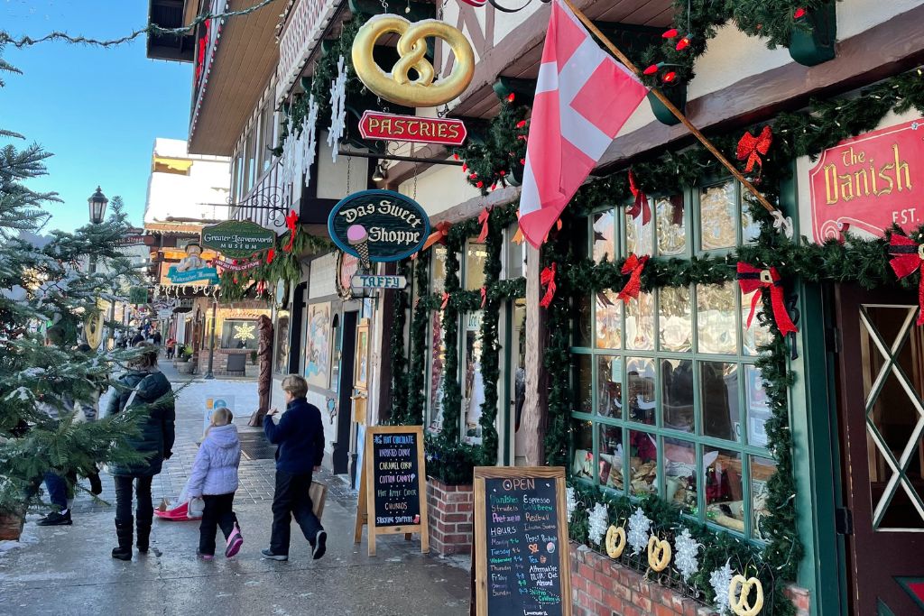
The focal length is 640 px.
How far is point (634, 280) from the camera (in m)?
4.17
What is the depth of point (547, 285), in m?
4.95
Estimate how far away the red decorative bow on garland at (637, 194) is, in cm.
430.9
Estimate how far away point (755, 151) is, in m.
3.42
